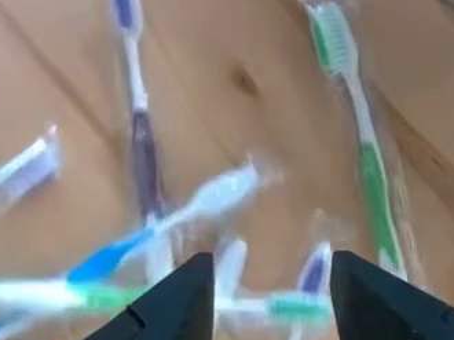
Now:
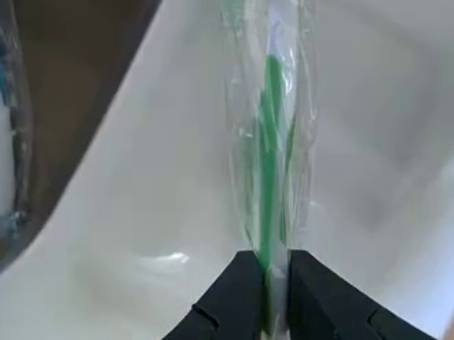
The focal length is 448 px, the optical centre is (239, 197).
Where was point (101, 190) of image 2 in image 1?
out of view
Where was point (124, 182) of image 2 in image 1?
out of view
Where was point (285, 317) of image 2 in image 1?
on the gripper
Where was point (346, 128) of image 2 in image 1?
out of view
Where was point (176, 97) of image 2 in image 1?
out of view
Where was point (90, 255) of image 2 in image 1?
out of view
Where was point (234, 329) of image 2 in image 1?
on the gripper
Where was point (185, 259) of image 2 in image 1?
out of view
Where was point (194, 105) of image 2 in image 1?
out of view
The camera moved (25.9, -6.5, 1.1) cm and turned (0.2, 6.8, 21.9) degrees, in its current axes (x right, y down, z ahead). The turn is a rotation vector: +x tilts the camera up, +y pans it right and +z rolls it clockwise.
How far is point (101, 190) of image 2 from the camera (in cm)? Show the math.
Match in image 1: out of view, so can't triangulate
Depth ≈ 19.6 cm
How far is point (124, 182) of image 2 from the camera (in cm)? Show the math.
Match in image 1: out of view, so can't triangulate
Depth ≈ 20.9 cm
